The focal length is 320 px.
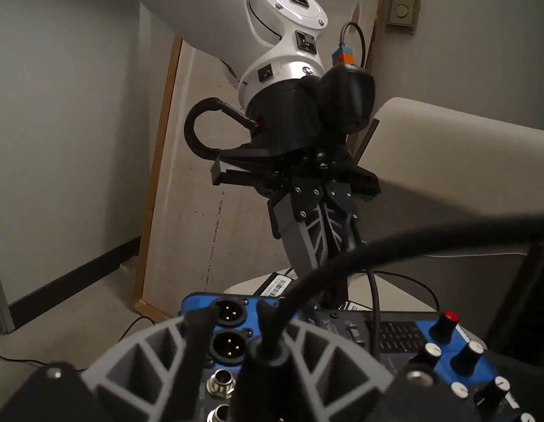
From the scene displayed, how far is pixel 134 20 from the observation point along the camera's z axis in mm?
1090

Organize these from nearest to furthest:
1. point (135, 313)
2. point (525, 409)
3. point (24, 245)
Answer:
point (525, 409) < point (24, 245) < point (135, 313)

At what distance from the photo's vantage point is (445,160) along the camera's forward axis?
72.3cm

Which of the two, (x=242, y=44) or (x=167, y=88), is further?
(x=167, y=88)

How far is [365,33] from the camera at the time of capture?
84.3cm

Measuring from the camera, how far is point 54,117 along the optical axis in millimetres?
921

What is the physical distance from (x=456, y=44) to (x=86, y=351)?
1.454m

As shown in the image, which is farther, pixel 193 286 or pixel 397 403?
pixel 193 286

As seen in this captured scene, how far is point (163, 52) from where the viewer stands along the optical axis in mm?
1197

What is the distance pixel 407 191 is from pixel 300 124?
2.064ft

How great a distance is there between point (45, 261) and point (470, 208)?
4.264 ft

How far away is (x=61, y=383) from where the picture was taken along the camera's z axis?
0.061 m

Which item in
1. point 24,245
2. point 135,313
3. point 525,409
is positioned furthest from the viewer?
point 135,313

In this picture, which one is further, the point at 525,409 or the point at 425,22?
the point at 425,22

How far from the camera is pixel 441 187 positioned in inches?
28.90

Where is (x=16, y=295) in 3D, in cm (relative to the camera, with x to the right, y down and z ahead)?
(-87.4, 28.6, 94.1)

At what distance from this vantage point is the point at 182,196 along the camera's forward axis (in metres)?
1.075

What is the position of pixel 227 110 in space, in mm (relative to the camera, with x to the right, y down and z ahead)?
(-34, -80, 252)

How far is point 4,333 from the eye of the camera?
2.960ft

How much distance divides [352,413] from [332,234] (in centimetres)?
16.4

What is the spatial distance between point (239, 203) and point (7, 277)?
2.671ft

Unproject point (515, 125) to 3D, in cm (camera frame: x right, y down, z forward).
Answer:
(52.0, -18.2, 65.0)

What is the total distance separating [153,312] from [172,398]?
1200 millimetres
